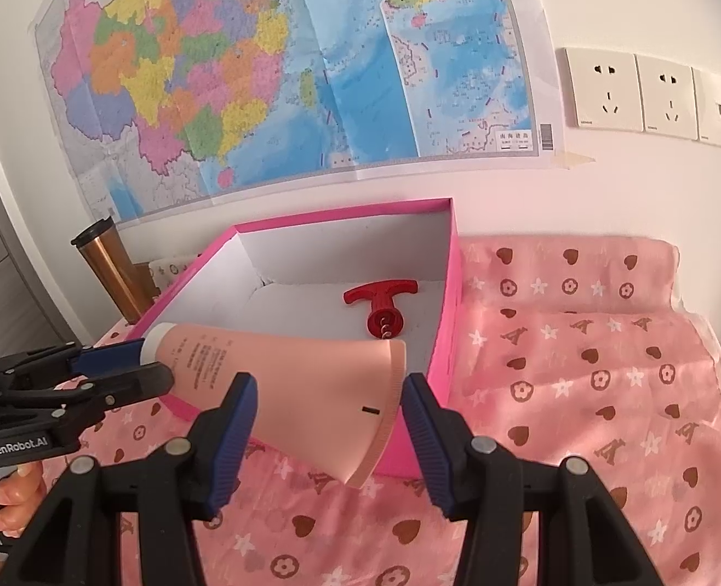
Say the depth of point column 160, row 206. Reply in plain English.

From the viewpoint of this photo, point column 160, row 206 is 51.3 cm away.

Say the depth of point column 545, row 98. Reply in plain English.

From the viewpoint of this photo, point column 545, row 98 is 25.4 cm away.

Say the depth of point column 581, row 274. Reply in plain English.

From the viewpoint of this photo, point column 581, row 274 is 31.7 cm away.

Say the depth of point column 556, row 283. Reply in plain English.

From the viewpoint of this photo, point column 556, row 283 is 33.3 cm away.

